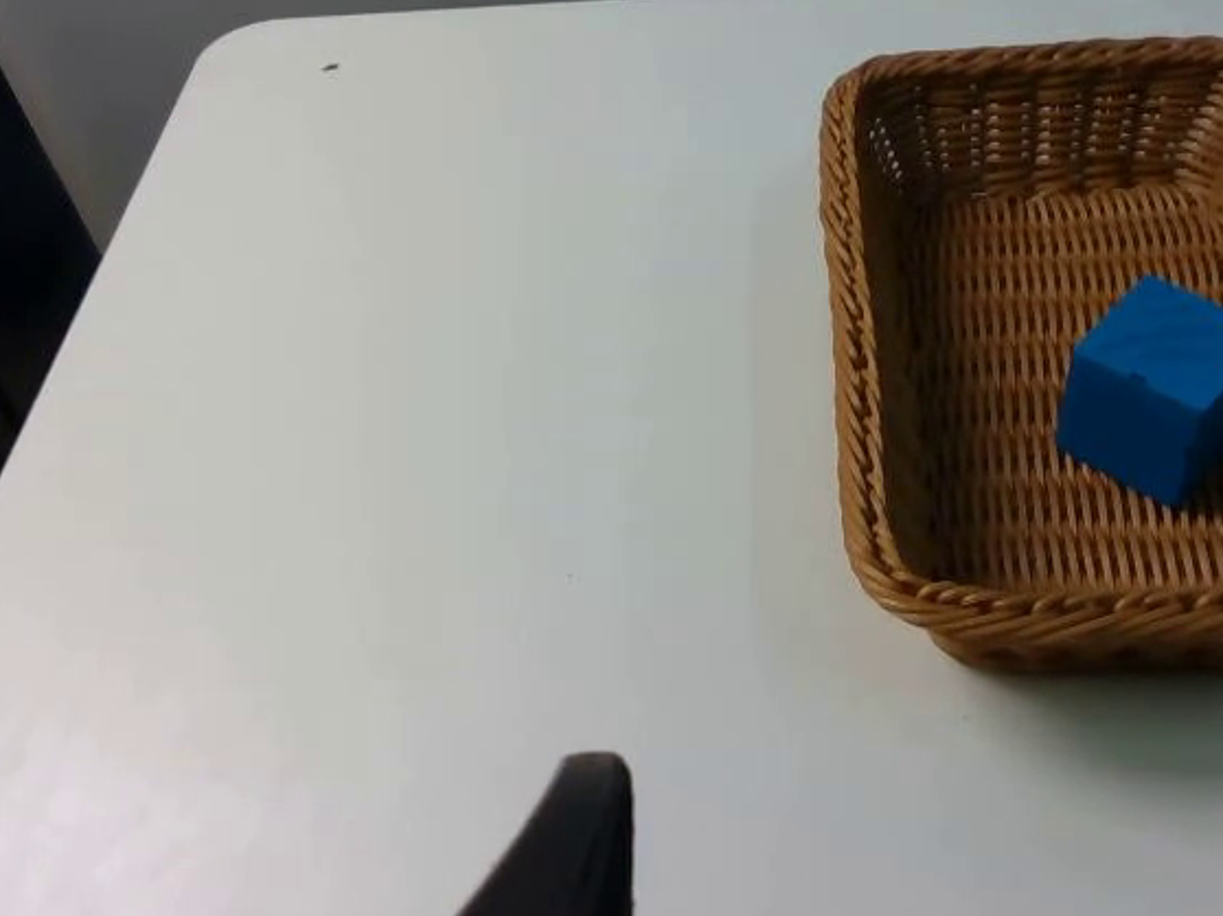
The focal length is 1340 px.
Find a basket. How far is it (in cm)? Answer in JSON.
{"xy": [864, 347], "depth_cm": 48.3}
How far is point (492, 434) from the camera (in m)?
0.564
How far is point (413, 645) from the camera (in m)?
0.495
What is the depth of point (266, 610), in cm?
51.2
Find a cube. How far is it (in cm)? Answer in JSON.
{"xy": [1160, 388], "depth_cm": 45.9}
